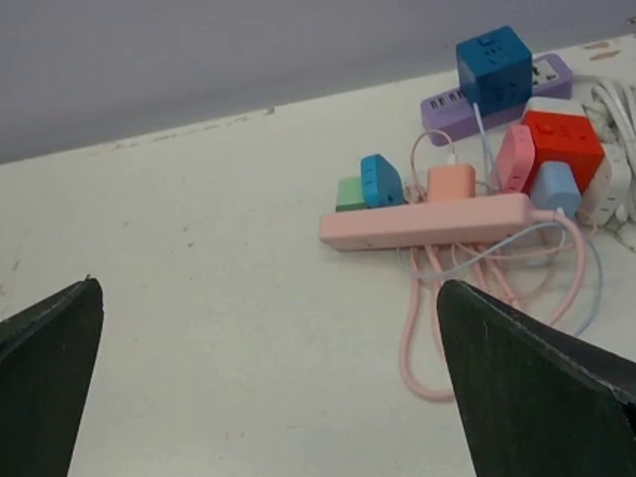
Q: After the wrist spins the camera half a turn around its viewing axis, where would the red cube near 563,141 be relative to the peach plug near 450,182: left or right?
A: left
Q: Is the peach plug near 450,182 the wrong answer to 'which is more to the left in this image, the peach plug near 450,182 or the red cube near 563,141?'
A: no
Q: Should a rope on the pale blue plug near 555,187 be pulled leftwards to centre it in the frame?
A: yes
